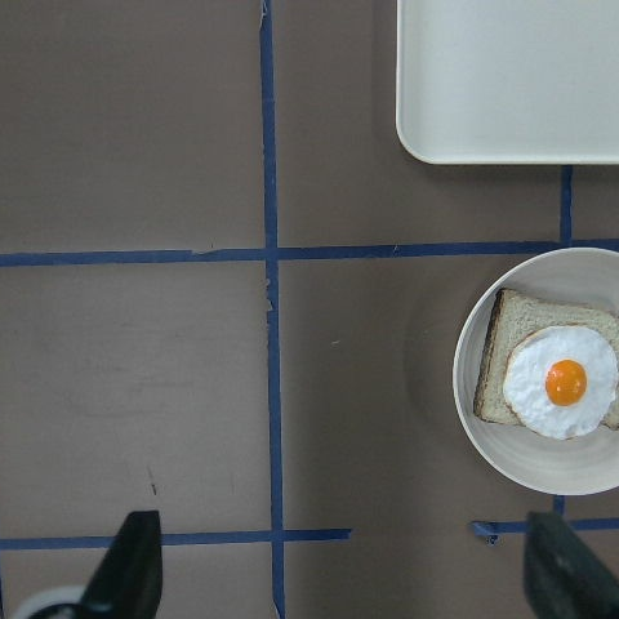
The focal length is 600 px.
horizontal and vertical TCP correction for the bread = right 0.164 meters, up 0.019 meters
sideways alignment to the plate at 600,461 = right 0.239 meters
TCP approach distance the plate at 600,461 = 0.325 meters
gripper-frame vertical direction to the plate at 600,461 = down
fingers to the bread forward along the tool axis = 0.316 meters
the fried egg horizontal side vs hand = right
